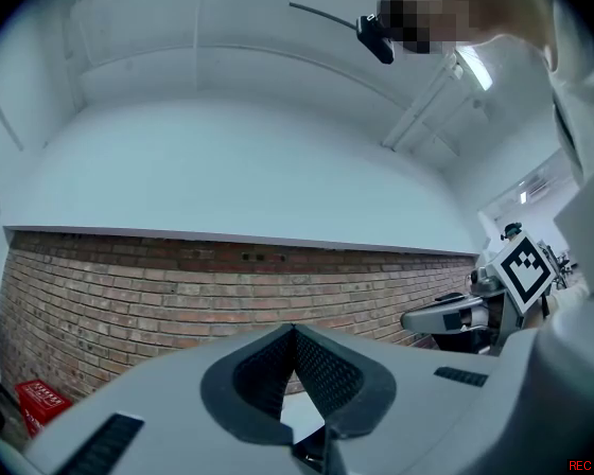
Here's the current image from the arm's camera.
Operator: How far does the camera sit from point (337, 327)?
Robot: 79 cm
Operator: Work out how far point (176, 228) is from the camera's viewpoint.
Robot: 62 cm
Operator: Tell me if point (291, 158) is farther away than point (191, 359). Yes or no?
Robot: Yes
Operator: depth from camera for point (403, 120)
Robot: 147 cm
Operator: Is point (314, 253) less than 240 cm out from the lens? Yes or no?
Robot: Yes
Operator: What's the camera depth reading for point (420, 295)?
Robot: 108 cm
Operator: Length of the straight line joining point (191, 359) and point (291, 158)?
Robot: 117 cm
